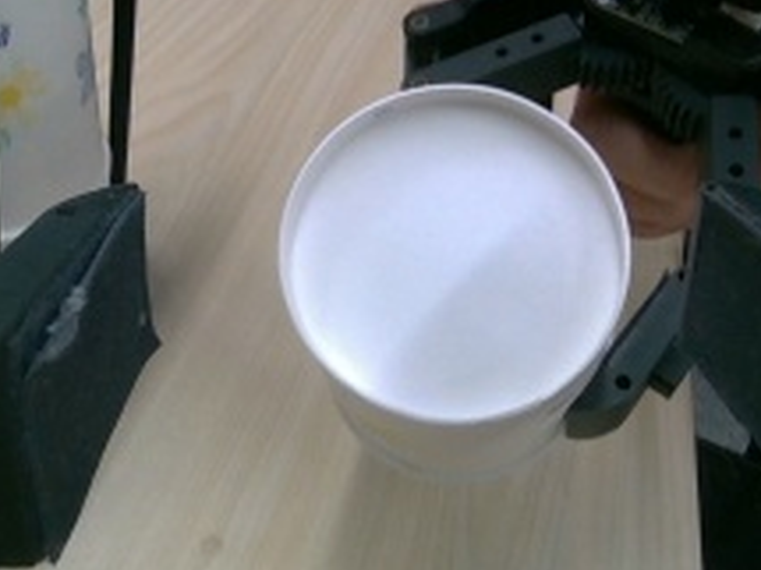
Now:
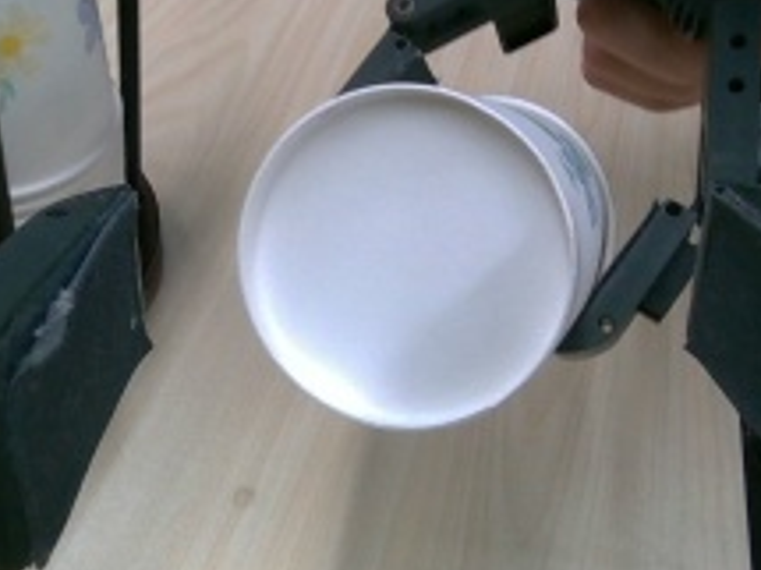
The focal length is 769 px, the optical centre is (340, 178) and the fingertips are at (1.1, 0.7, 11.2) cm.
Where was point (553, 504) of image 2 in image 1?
[516, 562]
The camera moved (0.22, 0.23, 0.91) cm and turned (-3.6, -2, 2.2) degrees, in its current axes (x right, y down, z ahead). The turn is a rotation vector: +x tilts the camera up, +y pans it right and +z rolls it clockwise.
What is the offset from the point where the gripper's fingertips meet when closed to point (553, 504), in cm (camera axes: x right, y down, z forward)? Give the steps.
In image 1: (516, 562)
Lens distortion: small
Without the rotation = (516, 562) rotated by (3.6, 2, -2.2) degrees = (553, 499)
Shift in y = 499 - 504 = -5 px, too small to triangulate
Depth ≈ 23.4 cm
Right of the camera = (x - centre x) · depth / focal length = (553 - 340) · 23.4 / 769 = 6.5 cm
Down from the camera = (y - centre y) · depth / focal length = (504 - 178) · 23.4 / 769 = 9.9 cm
From the fingertips = (right, down, depth) - fingertips = (6.5, 9.9, 23.4) - (1.1, 0.7, 11.2) = (5.4, 9.2, 12.2) cm
Would the fingertips close on that exact spot? no
